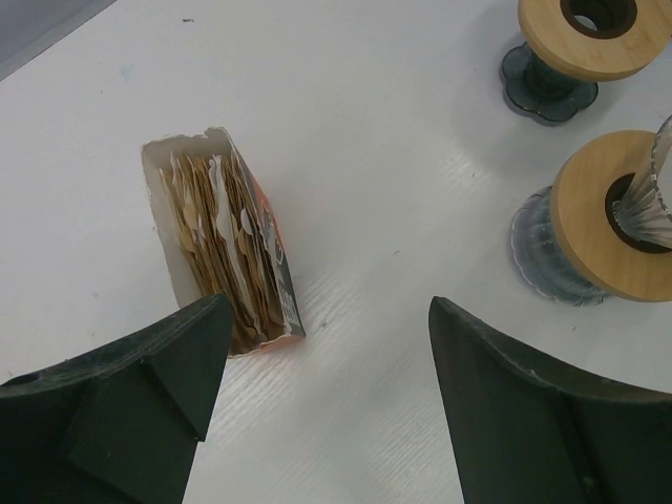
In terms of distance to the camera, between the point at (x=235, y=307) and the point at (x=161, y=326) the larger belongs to the point at (x=235, y=307).
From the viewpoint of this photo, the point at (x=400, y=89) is 0.41 meters away.
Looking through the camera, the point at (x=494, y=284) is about 0.37 meters away.
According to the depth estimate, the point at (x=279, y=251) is 0.34 meters from the camera.
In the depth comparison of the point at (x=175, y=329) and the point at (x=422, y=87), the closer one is the point at (x=175, y=329).
